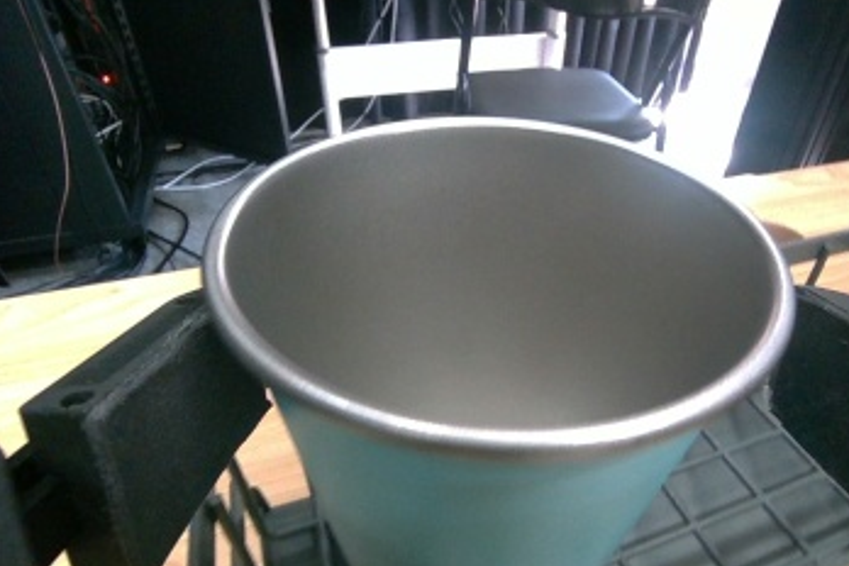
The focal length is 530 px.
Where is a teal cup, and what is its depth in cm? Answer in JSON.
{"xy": [486, 359], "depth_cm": 13.3}
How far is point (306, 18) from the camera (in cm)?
163.8
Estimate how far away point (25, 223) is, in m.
1.18
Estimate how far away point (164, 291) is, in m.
0.32
